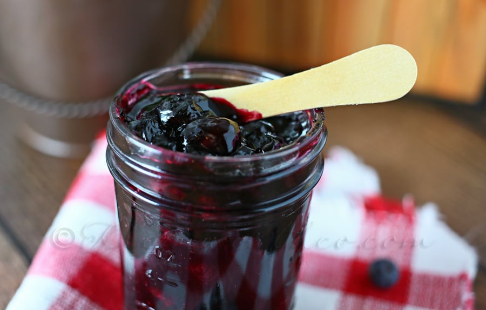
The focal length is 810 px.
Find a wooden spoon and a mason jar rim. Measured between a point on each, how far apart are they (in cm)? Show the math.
Wooden spoon: pixel (330, 83), depth ≈ 25.3 cm
Mason jar rim: pixel (209, 157), depth ≈ 22.9 cm
Offset in the image plane ≈ 4.3 cm
Depth offset = 25.3 − 22.9 = 2.4 cm
Straight-line distance = √(offset in the image plane² + depth offset²) = √(4.3² + 2.4²) = 4.9 cm
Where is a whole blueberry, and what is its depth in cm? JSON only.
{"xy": [383, 273], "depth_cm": 31.5}
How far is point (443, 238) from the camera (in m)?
0.338
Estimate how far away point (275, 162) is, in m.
0.235
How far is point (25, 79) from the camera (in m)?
0.410
